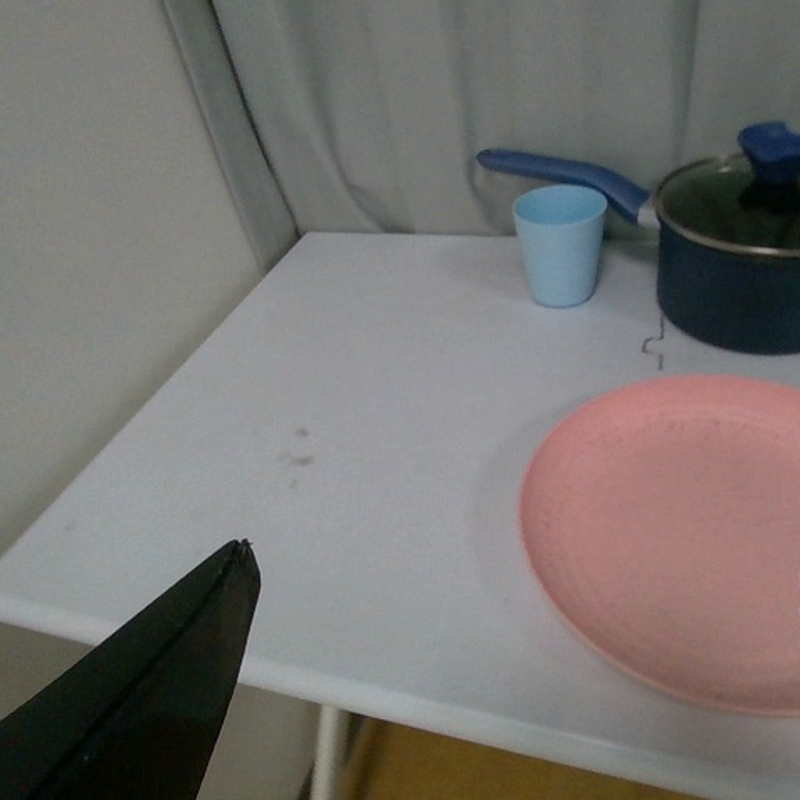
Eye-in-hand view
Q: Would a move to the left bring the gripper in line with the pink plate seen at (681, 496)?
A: No
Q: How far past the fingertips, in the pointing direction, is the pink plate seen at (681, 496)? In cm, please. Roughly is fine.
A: Roughly 26 centimeters.
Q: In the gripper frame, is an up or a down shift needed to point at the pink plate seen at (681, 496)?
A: Down.
